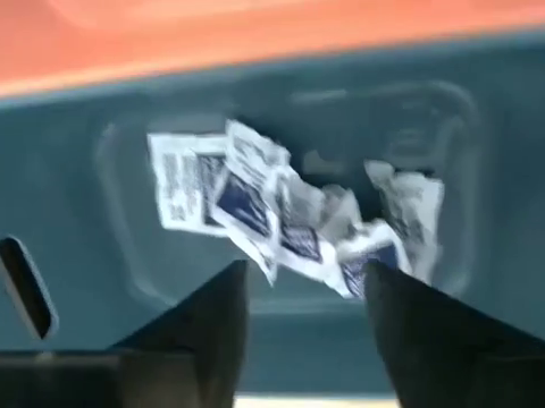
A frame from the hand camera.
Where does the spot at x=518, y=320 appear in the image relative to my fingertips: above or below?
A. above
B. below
B
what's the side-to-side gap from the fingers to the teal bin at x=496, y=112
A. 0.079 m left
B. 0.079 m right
B
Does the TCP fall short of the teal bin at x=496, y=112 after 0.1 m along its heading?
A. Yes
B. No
B
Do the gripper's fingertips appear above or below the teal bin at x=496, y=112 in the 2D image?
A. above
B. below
B
